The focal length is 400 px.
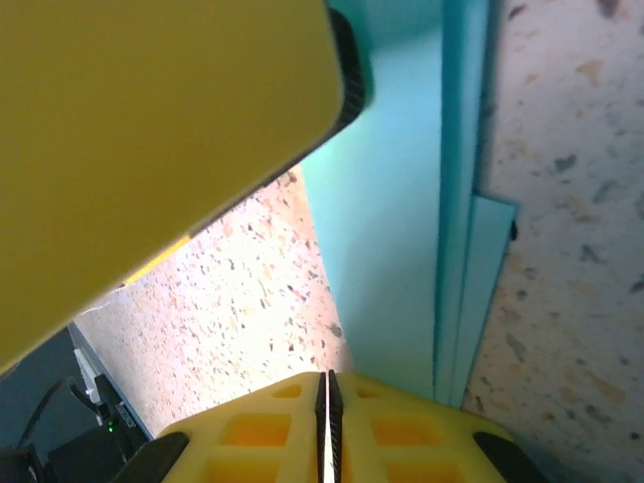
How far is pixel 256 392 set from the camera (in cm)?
7.8

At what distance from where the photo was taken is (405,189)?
0.064 metres

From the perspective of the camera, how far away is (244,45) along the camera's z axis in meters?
0.029

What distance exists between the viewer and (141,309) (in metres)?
0.227

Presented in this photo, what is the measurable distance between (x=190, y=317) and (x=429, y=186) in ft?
0.442

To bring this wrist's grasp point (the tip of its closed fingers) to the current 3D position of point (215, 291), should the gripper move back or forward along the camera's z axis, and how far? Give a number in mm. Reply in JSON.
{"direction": "forward", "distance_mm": 46}

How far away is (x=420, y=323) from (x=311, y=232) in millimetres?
32

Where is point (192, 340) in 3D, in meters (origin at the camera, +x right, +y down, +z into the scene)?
(-0.058, 0.042, 0.173)

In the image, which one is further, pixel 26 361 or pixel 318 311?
pixel 26 361

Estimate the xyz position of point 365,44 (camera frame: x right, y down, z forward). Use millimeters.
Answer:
(7, -31, 60)

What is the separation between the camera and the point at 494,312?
60 millimetres

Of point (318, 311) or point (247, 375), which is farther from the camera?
point (247, 375)

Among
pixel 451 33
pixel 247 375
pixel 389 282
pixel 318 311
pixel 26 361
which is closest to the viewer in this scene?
pixel 451 33

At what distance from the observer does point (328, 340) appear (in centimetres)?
9.6

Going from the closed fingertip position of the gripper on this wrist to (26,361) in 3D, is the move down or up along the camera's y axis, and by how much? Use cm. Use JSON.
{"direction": "down", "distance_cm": 13.9}

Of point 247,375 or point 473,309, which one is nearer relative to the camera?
point 473,309

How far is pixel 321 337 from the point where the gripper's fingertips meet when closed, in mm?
13

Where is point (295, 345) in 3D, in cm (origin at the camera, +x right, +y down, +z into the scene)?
(-0.8, 2.7, 10.8)

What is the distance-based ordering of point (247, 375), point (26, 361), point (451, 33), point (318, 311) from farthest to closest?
point (26, 361) → point (247, 375) → point (318, 311) → point (451, 33)

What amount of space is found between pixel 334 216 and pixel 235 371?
92 mm

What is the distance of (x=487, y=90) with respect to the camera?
52 millimetres

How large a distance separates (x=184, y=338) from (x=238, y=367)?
0.052 m

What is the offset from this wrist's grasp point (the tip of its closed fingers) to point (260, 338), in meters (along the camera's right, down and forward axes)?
(-0.021, -0.006, 0.030)

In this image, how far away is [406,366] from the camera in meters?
0.076

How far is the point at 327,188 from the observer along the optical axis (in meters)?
0.078

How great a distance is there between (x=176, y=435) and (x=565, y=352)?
0.059 meters
